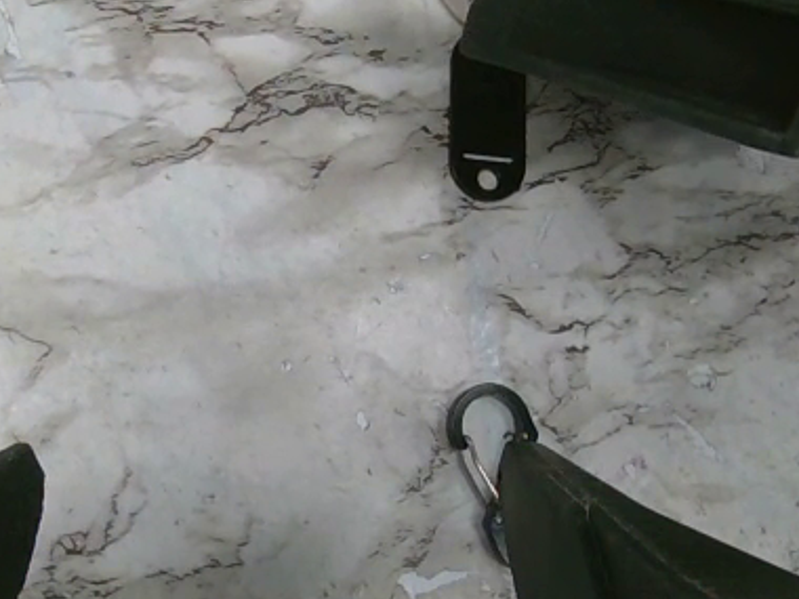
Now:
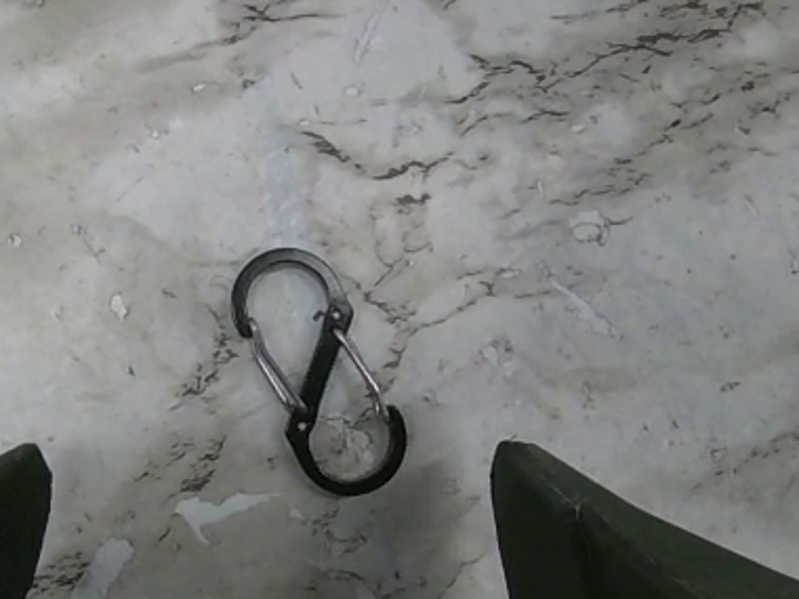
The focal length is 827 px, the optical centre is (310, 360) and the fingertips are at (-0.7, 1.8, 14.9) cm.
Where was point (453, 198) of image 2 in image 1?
[605, 350]
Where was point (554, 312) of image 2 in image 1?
[676, 439]
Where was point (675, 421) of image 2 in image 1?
[764, 527]
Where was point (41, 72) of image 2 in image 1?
[310, 238]
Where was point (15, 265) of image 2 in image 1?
[286, 385]
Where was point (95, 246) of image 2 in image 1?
[346, 373]
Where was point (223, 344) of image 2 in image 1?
[437, 454]
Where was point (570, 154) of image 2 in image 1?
[689, 320]
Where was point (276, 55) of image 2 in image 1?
[481, 236]
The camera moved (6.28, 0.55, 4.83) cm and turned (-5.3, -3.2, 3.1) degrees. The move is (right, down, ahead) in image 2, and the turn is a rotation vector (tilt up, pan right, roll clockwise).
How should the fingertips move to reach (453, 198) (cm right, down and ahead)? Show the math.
Match in image 1: (605, 350)
Lens distortion: small
Without the rotation = (605, 350) rotated by (5.3, 3.2, -3.1) degrees = (657, 254)
Disparity in x = 657 - 453 = 204 px
Pixels from centre = 657 - 310 = 347 px
Depth = (focal length · move right - pixels from centre · move ahead) / disparity = (827 · 6.28 - 347 · 4.83) / 204 = (5193.56 - 1676.01) / 204 = 3517.55 / 204 = 17.2 cm
Right of the camera = (x - centre x) · depth / focal length = (453 - 310) · 17.2 / 827 = 3.0 cm
Down from the camera = (y - centre y) · depth / focal length = (198 - 360) · 17.2 / 827 = -3.4 cm
Offset = (right, down, depth) - fingertips = (3.0, -3.4, 17.2) - (-0.7, 1.8, 14.9) = (3.7, -5.2, 2.3) cm
Would the fingertips close on that exact spot? no
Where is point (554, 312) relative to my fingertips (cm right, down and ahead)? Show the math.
Match in image 1: (676, 439)
Lens distortion: small
Without the rotation = (676, 439) rotated by (5.3, 3.2, -3.1) degrees = (733, 342)
Disparity in x = 733 - 554 = 179 px
Pixels from centre = 733 - 310 = 423 px
Depth = (focal length · move right - pixels from centre · move ahead) / disparity = (827 · 6.28 - 423 · 4.83) / 179 = (5193.56 - 2043.09) / 179 = 3150.47 / 179 = 17.6 cm
Right of the camera = (x - centre x) · depth / focal length = (554 - 310) · 17.6 / 827 = 5.2 cm
Down from the camera = (y - centre y) · depth / focal length = (312 - 360) · 17.6 / 827 = -1.0 cm
Offset = (right, down, depth) - fingertips = (5.2, -1.0, 17.6) - (-0.7, 1.8, 14.9) = (5.9, -2.8, 2.7) cm
Would the fingertips close on that exact spot? no
